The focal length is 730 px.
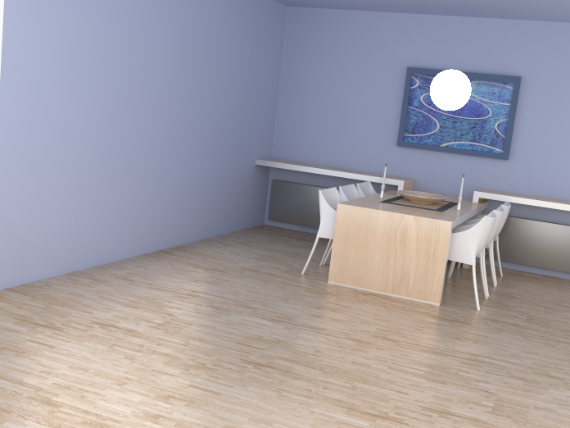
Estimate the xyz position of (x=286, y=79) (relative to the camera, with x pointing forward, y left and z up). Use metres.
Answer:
(8.94, -0.02, 1.64)

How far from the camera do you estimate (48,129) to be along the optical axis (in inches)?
210

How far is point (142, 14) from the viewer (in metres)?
6.17

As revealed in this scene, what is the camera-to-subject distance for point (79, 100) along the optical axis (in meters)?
5.60

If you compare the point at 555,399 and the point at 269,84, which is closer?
the point at 555,399

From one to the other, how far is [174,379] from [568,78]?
18.8 feet

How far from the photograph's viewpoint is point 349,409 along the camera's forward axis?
373cm

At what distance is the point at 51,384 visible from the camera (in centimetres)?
364

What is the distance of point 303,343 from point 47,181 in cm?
228

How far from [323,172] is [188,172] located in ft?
5.80

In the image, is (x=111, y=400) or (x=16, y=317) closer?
(x=111, y=400)

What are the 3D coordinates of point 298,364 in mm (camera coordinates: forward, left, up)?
(4310, -80, -893)

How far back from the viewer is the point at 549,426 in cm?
380

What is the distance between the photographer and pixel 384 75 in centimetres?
845

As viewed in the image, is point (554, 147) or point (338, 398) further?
point (554, 147)

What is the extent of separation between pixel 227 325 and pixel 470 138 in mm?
4299

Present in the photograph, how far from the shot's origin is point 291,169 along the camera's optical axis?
8515 millimetres

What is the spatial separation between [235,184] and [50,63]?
10.9 ft

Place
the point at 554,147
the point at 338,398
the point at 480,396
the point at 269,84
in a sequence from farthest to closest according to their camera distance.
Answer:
the point at 269,84 → the point at 554,147 → the point at 480,396 → the point at 338,398

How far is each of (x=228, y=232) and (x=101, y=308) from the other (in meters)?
3.44

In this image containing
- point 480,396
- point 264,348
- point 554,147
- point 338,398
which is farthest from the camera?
point 554,147

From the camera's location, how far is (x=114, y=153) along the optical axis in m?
6.11

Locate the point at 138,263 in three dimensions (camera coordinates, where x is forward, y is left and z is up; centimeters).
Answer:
(638, 128, -44)
